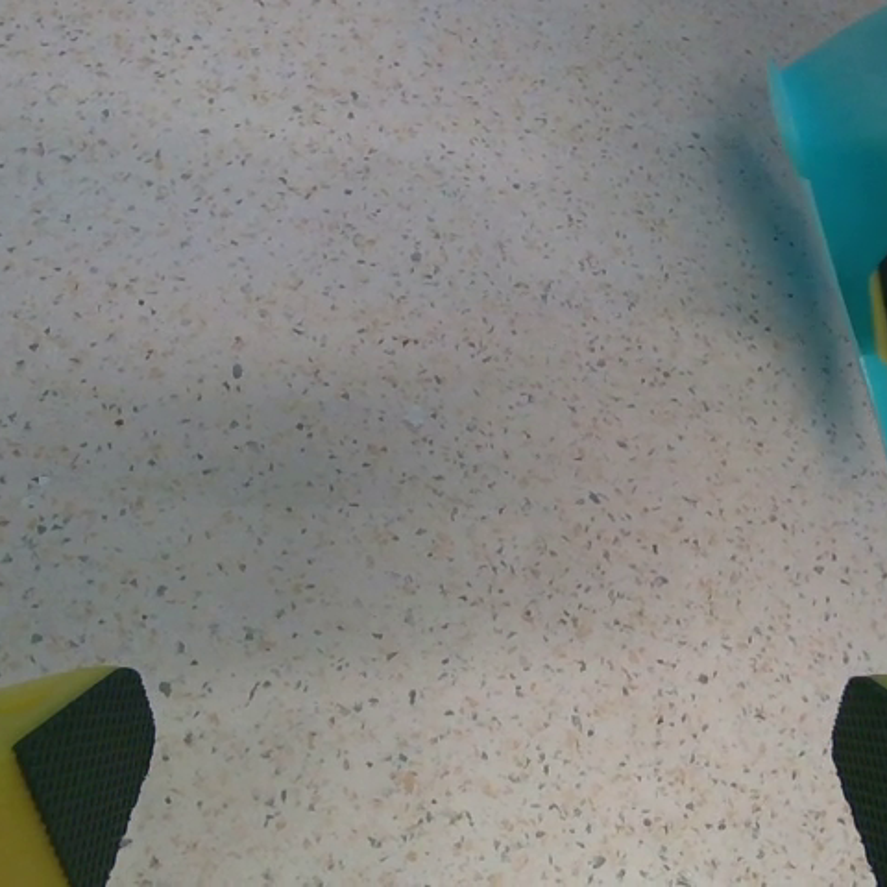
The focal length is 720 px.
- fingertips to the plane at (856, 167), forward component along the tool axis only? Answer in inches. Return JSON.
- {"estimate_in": 10}
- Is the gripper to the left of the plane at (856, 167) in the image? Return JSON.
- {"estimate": true}
